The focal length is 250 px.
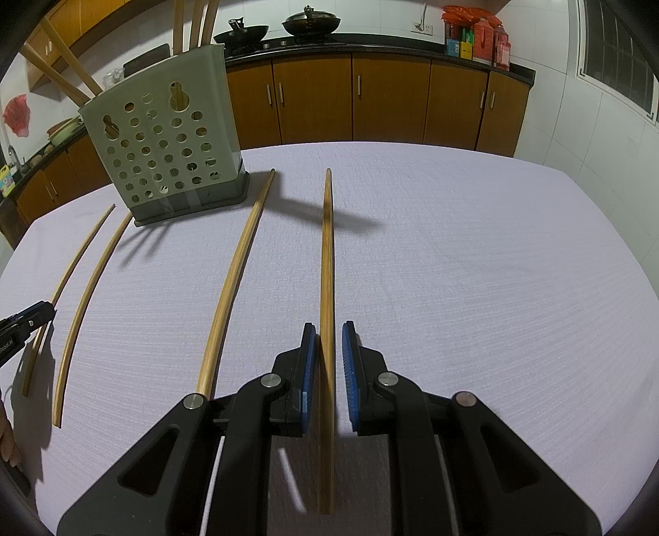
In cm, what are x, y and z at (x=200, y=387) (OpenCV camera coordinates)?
(-7.0, 6.5, 11.4)

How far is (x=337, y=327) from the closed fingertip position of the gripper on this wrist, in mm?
12

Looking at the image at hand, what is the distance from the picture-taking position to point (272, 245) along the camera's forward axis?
18.6cm

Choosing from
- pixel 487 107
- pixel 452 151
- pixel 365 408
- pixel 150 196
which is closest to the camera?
pixel 365 408

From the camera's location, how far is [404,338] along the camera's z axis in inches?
5.28

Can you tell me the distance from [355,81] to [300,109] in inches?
12.93

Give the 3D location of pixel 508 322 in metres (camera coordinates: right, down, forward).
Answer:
(0.118, 0.036, 0.134)

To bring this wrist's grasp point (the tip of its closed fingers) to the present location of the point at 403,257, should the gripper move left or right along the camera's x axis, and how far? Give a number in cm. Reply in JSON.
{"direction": "right", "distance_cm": 5.1}

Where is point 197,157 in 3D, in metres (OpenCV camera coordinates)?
(-0.113, -0.094, 0.182)

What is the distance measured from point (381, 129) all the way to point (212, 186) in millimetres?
1318

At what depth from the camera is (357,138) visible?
50.71 inches

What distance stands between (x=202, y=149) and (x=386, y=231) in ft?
0.551

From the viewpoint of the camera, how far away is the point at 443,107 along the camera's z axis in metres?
1.143

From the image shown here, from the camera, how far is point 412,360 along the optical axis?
12.5cm

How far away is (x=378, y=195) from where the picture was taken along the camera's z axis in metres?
0.225

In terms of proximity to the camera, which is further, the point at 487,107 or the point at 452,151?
the point at 487,107

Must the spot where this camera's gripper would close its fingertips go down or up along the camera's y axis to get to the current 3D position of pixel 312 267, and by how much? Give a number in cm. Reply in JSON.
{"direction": "up", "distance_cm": 3.6}

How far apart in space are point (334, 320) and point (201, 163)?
6.77 inches

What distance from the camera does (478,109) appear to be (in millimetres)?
1128

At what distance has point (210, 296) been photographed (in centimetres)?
15.6

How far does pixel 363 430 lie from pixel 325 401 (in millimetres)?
50

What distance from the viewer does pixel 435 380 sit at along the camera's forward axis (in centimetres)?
11.6

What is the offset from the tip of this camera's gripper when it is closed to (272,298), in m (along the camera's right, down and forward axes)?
(-0.037, -0.017, 0.025)

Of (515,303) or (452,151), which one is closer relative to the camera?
(515,303)

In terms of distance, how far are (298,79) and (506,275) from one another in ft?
4.236

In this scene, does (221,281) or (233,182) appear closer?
(221,281)

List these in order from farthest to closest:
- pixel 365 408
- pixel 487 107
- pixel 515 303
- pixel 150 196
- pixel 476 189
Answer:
pixel 487 107, pixel 476 189, pixel 150 196, pixel 515 303, pixel 365 408
